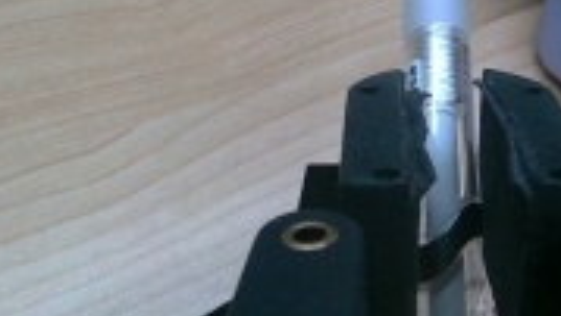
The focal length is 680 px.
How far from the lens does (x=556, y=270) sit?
0.073 m

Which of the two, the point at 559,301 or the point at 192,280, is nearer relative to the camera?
the point at 559,301

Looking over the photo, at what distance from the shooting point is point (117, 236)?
0.573 ft

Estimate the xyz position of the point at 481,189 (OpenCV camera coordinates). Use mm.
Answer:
(29, 5, 95)

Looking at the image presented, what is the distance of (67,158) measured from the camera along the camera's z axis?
0.624ft

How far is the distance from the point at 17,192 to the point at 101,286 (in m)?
0.038

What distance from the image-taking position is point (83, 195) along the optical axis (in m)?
0.183

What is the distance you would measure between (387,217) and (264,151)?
0.111 metres

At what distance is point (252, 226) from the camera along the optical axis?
0.173 metres

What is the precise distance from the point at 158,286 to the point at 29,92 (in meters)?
0.076

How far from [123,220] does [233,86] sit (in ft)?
0.163

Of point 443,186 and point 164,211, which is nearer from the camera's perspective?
point 443,186

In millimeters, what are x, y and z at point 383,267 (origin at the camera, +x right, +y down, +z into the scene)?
(12, 12, 78)

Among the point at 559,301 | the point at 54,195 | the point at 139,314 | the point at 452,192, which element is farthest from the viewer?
the point at 54,195

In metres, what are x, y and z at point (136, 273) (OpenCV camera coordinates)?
(-0.033, 0.027, 0.169)

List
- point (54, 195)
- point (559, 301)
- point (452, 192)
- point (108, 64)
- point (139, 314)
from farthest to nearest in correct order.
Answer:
point (108, 64) > point (54, 195) > point (139, 314) > point (452, 192) > point (559, 301)

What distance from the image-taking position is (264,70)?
203mm

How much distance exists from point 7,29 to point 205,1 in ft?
0.200

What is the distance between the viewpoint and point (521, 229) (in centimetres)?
7.4

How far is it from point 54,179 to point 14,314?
0.118 ft

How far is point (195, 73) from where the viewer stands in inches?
8.05

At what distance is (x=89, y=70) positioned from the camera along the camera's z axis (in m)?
0.209

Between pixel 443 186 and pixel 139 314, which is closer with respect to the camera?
pixel 443 186
